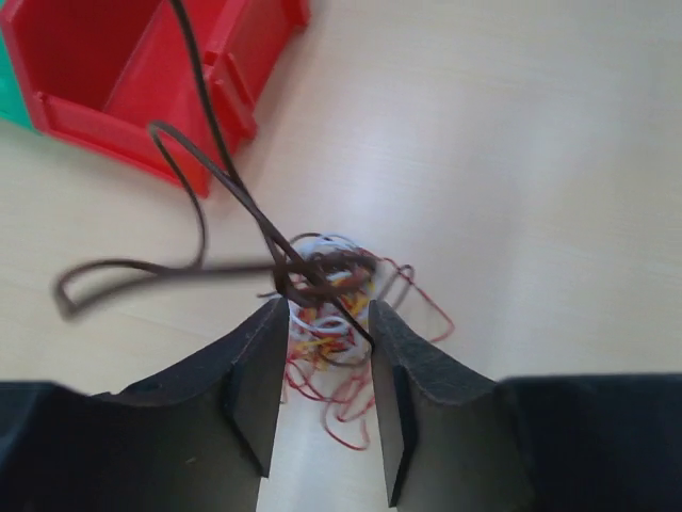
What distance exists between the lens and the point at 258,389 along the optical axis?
100mm

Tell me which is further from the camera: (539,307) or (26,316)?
(26,316)

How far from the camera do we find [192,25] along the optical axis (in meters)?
0.29

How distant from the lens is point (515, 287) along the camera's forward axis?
245 mm

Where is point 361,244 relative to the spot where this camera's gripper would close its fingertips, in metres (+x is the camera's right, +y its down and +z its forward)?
(0.017, -0.027, 0.107)

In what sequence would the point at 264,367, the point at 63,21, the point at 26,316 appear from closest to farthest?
1. the point at 264,367
2. the point at 63,21
3. the point at 26,316

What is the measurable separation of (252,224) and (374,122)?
0.10m

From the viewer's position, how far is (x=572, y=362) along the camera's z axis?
0.770 ft

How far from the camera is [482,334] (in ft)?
0.79

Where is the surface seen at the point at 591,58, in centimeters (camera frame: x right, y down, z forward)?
(16.2, -13.3, 26.9)

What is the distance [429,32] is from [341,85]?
2.81 inches

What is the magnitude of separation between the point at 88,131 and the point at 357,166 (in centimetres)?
16.1

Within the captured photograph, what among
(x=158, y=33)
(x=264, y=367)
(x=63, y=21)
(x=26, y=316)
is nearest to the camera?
(x=264, y=367)

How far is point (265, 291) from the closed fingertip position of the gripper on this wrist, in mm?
114

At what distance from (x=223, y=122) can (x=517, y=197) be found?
0.18 meters

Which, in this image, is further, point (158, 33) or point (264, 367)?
point (158, 33)

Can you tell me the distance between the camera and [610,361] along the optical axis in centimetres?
23.3

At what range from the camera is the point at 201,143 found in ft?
0.71

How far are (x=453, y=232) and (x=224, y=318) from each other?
0.15 m

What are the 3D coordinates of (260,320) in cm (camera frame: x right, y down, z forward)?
(-2.4, 1.7, 11.8)

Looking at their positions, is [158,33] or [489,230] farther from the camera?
[158,33]

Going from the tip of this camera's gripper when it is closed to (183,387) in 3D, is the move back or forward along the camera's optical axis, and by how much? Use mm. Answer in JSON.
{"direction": "back", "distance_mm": 76}

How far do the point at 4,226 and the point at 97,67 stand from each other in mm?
123

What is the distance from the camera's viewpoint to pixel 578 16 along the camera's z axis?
276 millimetres

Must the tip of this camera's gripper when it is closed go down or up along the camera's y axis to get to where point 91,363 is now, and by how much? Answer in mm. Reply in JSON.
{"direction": "down", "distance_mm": 46}

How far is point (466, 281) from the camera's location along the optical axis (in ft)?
0.81

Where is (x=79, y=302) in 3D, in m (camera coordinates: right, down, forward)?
(-0.168, 0.026, 0.263)
